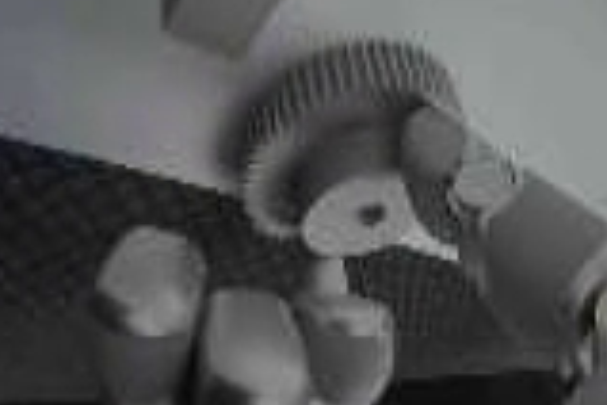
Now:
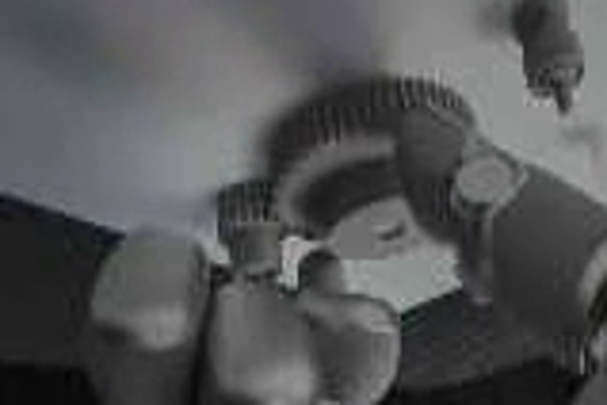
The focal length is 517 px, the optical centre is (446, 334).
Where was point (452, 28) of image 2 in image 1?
out of view
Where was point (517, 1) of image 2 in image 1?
out of view
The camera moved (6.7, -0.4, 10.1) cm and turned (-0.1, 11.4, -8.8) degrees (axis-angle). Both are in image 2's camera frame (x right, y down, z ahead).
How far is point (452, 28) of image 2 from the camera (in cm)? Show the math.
In image 1: out of view, so can't triangulate
Estimated depth ≈ 10.7 cm
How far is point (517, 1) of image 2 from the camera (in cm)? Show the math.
In image 1: out of view, so can't triangulate
Estimated depth ≈ 10.3 cm
